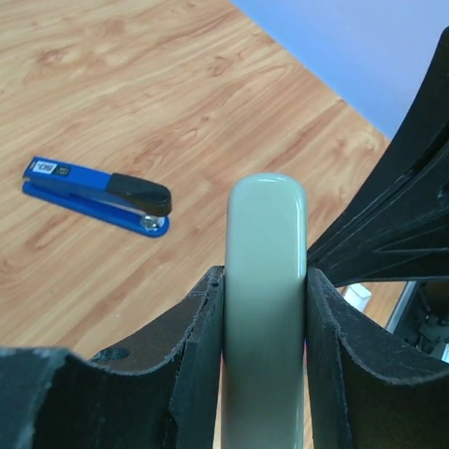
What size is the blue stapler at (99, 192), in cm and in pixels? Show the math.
Actual size ~ 14.3 cm
Endpoints: (27, 168), (168, 215)
Apparent size = sqrt((168 - 27)**2 + (215 - 168)**2) = 149 px
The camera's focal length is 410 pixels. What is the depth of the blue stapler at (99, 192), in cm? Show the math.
Distance from the camera = focal length * actual size / apparent size = 410 * 14.3 / 149 = 39.3 cm
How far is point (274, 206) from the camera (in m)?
0.14
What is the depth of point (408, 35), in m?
0.67
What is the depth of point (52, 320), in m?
0.37
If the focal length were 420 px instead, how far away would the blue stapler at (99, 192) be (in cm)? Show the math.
Distance from the camera = focal length * actual size / apparent size = 420 * 14.3 / 149 = 40.3 cm
